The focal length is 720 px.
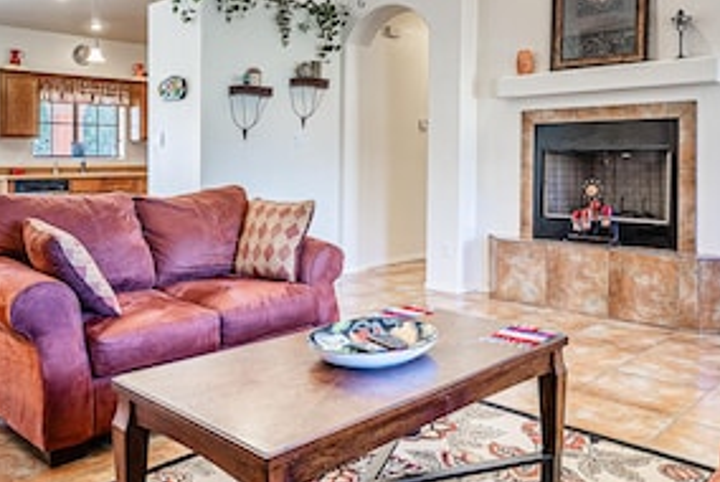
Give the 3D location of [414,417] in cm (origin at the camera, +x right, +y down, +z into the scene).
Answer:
(13, 43, 190)

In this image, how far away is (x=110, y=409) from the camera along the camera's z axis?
2713 millimetres

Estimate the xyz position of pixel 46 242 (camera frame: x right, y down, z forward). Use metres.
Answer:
(-1.16, -0.01, 2.66)

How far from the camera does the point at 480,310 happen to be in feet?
16.7

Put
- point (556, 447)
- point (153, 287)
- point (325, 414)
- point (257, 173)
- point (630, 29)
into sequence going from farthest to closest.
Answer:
1. point (257, 173)
2. point (630, 29)
3. point (153, 287)
4. point (556, 447)
5. point (325, 414)

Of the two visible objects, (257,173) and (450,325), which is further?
(257,173)

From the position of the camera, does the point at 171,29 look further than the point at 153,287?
Yes

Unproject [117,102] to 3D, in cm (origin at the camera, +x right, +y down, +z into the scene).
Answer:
(-308, -178, 887)

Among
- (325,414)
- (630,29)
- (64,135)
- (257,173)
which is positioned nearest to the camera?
(325,414)

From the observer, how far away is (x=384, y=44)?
266 inches

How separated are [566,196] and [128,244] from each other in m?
3.34

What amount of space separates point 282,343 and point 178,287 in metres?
1.23

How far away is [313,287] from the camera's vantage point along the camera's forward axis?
3.53 meters

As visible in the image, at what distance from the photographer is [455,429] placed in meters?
3.00

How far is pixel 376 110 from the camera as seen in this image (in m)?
6.75

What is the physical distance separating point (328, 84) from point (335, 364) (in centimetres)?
444

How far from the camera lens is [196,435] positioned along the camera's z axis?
1.72 m

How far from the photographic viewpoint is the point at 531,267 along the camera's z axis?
535 centimetres

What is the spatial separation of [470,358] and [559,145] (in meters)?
3.44

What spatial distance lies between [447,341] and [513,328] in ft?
0.96

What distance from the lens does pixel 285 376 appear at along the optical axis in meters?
2.02

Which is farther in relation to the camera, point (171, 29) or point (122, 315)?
point (171, 29)

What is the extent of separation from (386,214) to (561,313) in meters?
2.30
